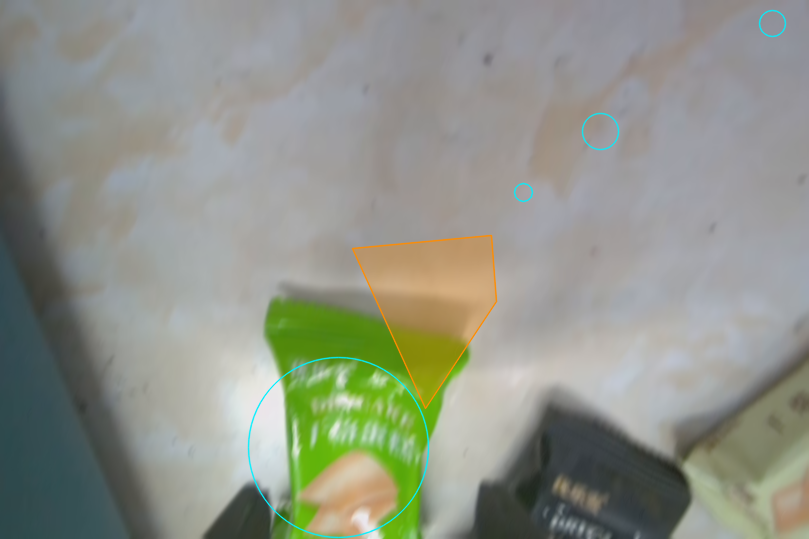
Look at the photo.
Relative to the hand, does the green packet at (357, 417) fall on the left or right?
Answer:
Left.
